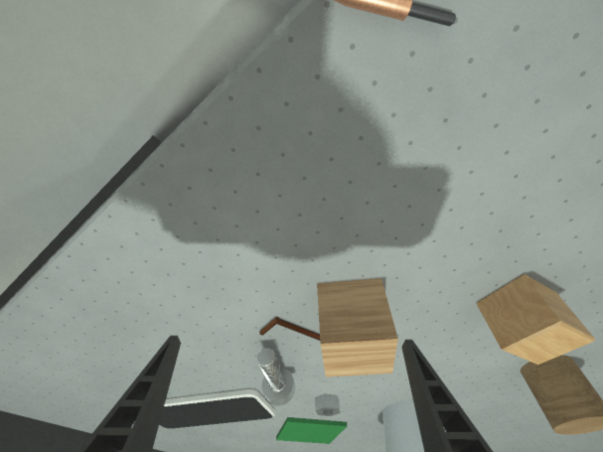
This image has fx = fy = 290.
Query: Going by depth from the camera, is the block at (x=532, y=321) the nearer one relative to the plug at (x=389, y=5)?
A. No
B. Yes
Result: A
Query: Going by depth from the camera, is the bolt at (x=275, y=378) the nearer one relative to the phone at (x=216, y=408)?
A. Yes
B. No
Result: A
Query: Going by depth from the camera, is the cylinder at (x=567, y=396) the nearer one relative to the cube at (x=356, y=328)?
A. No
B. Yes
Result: A
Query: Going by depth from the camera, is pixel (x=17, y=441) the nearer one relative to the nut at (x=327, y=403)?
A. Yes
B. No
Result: B
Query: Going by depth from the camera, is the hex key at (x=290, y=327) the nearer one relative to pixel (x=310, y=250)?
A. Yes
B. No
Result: B
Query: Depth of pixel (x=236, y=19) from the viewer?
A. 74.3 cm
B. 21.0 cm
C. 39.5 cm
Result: A
